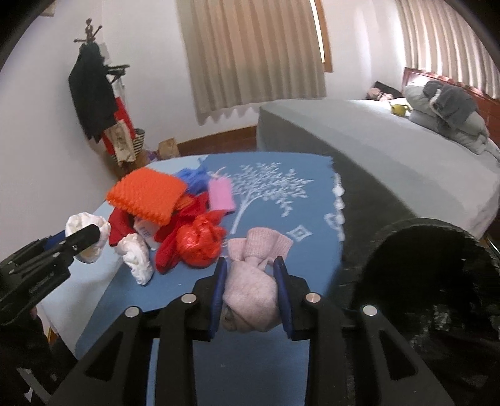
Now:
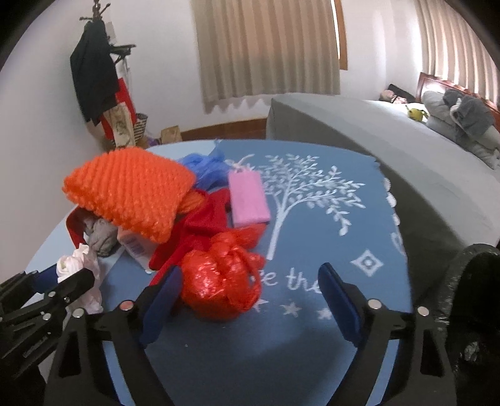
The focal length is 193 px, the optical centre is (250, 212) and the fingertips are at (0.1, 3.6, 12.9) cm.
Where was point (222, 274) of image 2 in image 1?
[198, 235]
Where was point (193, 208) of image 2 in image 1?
[185, 206]
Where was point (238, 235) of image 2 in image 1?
[208, 216]
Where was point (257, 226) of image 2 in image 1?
[219, 211]
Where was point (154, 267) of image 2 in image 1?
[158, 239]
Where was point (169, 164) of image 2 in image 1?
[168, 178]
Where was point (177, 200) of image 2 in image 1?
[174, 201]
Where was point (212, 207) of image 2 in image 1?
[197, 204]
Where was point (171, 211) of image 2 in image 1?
[170, 207]
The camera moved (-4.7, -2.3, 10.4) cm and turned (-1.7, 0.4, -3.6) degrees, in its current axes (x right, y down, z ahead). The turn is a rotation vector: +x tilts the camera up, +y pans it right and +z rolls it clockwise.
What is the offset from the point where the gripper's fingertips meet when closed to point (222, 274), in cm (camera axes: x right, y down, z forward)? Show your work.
In image 1: (198, 235)
Lens distortion: small
Without the rotation = (198, 235) rotated by (1.7, -0.4, 3.6) degrees = (196, 226)
Shift in y = 226 - 274 = -48 px
Pixels from centre = 226 - 212 = 14 px
Depth = (focal length * move down - pixels from centre * move ahead) / shift = (193 * (-2.3) - 14 * 10.4) / (-48) = (-443.9 - 145.6) / (-48) = -589.5 / (-48) = 12.3 cm
Right of the camera ≈ -1.9 cm
Down from the camera ≈ 4.1 cm
Offset = (right, down, depth) - fingertips = (-1.9, 4.1, 12.3) - (0.1, 3.6, 12.9) = (-2.0, 0.5, -0.6) cm
Would closing now pinch that exact spot? maybe
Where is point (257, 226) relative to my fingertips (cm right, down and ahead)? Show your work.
In image 1: (219, 211)
Lens distortion: small
Without the rotation = (219, 211) rotated by (1.7, -0.4, 3.6) degrees = (218, 203)
Shift in x = 218 - 257 = -39 px
Pixels from centre = 218 - 250 = -32 px
Depth = (focal length * move right - pixels from centre * move ahead) / shift = (193 * (-4.7) - (-32) * 10.4) / (-39) = (-907.1 - (-332.8)) / (-39) = -574.3 / (-39) = 14.7 cm
Right of the camera = (x - centre x) * depth / focal length = (257 - 250) * 14.7 / 193 = 0.5 cm
Down from the camera = (y - centre y) * depth / focal length = (226 - 212) * 14.7 / 193 = 1.1 cm
Offset = (right, down, depth) - fingertips = (0.5, 1.1, 14.7) - (0.1, 3.6, 12.9) = (0.4, -2.5, 1.8) cm
Would closing now pinch that exact spot? no
